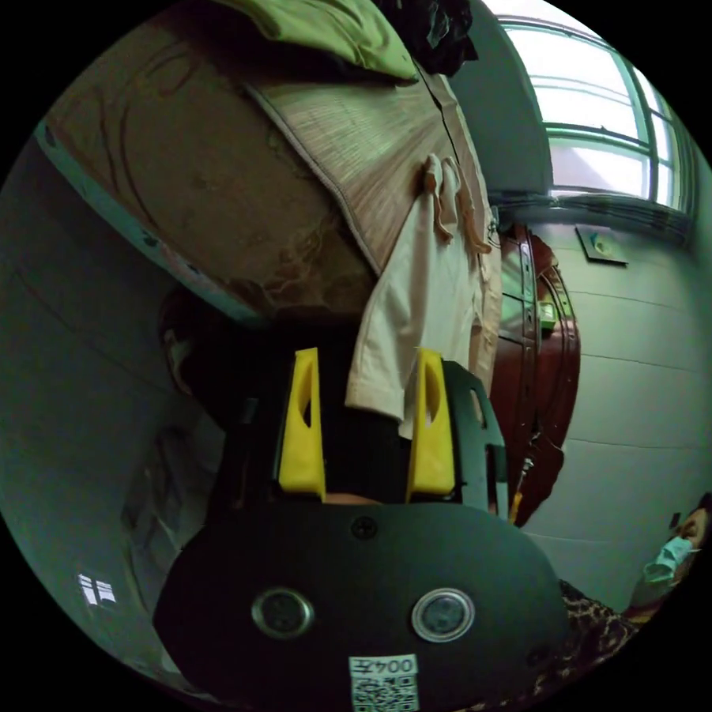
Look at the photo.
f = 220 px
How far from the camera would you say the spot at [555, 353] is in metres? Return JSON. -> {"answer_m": 2.15}
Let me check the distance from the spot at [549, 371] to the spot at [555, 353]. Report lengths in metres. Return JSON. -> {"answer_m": 0.27}
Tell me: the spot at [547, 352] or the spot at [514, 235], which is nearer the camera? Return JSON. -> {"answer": "spot at [547, 352]"}
